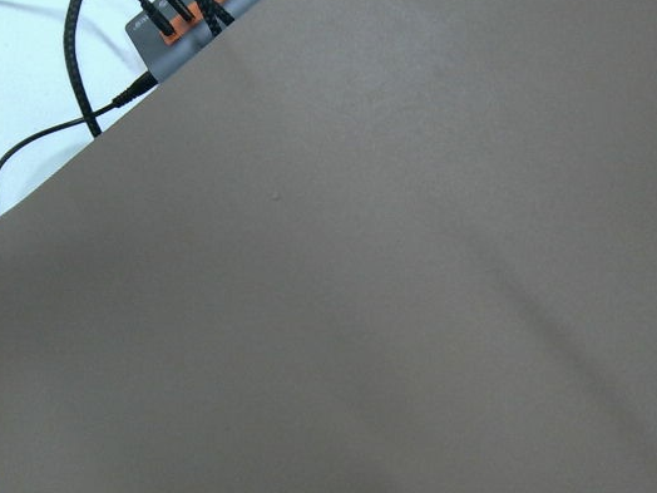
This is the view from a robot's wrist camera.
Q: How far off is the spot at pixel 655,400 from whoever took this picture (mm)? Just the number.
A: 213
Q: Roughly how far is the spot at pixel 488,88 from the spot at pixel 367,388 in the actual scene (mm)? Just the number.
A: 135
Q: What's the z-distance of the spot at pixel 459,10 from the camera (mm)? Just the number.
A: 253
